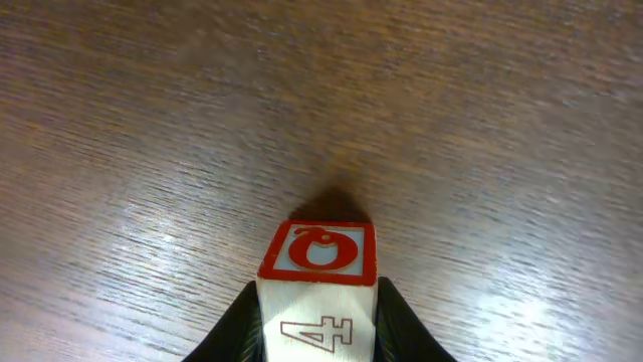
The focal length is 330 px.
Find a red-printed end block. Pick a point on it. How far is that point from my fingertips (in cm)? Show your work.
Where the fingertips would meet: pixel (319, 297), depth ≈ 9.5 cm
Red-printed end block: pixel (319, 251), depth ≈ 8.8 cm
Ahead = object depth - fingertip depth = 8.8 - 9.5 = -0.7 cm
Right of the fingertips ≈ 0.0 cm
Down from the fingertips ≈ -1.5 cm
Distance = sqrt(ahead^2 + right^2 + down^2) = sqrt((-0.7)^2 + 0.0^2 + (-1.5)^2) = 1.7 cm
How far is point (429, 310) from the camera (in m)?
0.110
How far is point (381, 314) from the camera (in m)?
0.077
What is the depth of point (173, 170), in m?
0.107
